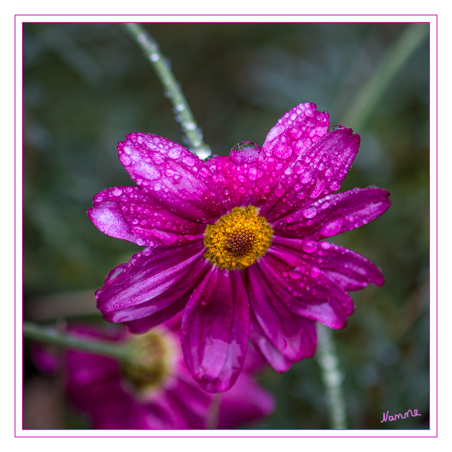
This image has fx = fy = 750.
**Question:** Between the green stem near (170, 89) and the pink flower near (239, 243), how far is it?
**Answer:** 3.4 centimetres

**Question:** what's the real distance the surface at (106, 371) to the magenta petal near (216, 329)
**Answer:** 7.1 centimetres

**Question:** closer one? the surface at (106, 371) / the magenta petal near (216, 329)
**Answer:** The magenta petal near (216, 329)

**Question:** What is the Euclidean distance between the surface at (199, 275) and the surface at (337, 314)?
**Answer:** 2.7 centimetres

